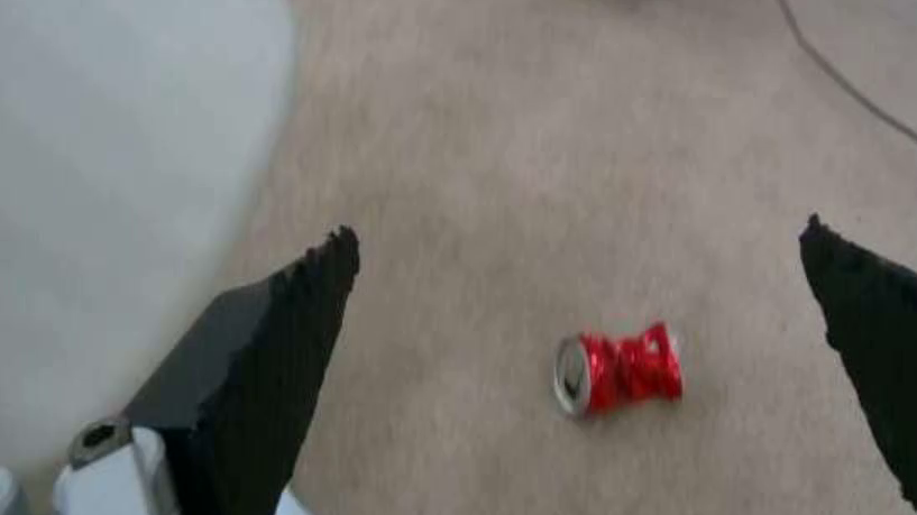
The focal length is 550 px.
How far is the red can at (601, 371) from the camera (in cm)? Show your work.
Physical size ≈ 11.6 cm
Opposite edges: (555, 378), (679, 361)
Size in the image = √((679 − 555)² + (378 − 361)²) = 125 px
Depth = focal length × physical size / size in the image = 550 × 11.6 / 125 = 51.0 cm
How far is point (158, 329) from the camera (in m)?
0.194
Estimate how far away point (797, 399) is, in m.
0.562
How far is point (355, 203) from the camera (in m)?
0.645
